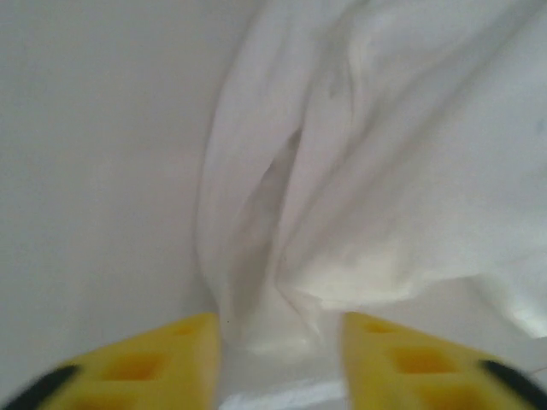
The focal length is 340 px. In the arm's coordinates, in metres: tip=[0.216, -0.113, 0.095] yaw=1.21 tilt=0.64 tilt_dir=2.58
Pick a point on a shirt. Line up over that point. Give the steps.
Shirt: at (283, 257)
Spot straight below the gripper: (256, 300)
Offset right in the picture ≈ 0.013 m
Offset up in the picture ≈ 0.021 m
Picture right, in the arm's axes = (cos(yaw), sin(yaw)) = (cos(1.21), sin(1.21)) = (0.353, 0.936)
Picture up, in the arm's axes = (-sin(yaw), cos(yaw)) = (-0.936, 0.353)
Move = offset right × picture right + offset up × picture up = 0.013 × (0.353, 0.936) + 0.021 × (-0.936, 0.353) = (-0.015, 0.020) m
Target = tip + move = (0.216, -0.113) + (-0.015, 0.020) = (0.201, -0.093) m
Length of the move = √((-0.015)² + 0.020²) = 0.025 m
Lined up before the move (within 0.02 m)? 0.025 ≥ 0.02, so no
